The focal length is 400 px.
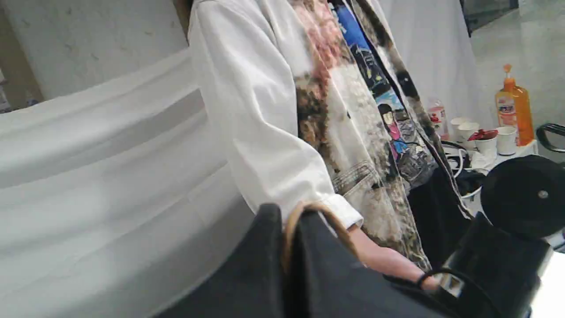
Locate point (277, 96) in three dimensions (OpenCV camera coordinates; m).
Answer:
(0.000, -0.058, 0.589)

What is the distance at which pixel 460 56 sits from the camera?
177.1 cm

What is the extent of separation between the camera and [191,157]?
3.560 feet

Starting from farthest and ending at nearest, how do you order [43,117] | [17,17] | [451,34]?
[17,17], [451,34], [43,117]

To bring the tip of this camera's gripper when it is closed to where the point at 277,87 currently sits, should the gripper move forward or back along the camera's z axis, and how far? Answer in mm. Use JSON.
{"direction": "forward", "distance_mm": 468}

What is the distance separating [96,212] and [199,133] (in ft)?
1.052

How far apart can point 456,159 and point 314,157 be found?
1.045 metres

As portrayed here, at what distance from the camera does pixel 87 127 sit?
0.943m

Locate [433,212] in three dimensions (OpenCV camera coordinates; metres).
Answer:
(0.286, 0.141, 0.733)

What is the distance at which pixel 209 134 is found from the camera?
1113 millimetres

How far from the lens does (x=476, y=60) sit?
1.800 m

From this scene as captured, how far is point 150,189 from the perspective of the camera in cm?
102.5

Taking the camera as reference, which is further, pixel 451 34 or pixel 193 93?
pixel 451 34

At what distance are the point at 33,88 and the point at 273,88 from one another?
2722 mm

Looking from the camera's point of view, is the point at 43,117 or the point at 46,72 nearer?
the point at 43,117

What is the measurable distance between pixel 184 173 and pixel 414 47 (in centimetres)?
116.0

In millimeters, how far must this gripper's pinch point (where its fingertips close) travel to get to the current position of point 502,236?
248

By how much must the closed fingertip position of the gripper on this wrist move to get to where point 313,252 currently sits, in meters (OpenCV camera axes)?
(0.006, -0.004, -0.036)

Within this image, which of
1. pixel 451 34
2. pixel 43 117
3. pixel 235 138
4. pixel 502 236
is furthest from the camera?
pixel 451 34

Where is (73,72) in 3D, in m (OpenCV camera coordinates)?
(-1.442, -0.446, 2.829)

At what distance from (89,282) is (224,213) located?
0.360m

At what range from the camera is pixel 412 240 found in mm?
681

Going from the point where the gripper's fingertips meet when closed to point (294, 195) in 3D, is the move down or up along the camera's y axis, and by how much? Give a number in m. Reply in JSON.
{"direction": "down", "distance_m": 0.055}

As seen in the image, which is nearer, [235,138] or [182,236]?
[235,138]

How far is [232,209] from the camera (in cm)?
111.7

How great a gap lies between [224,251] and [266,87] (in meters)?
0.657

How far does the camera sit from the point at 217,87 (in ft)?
1.916
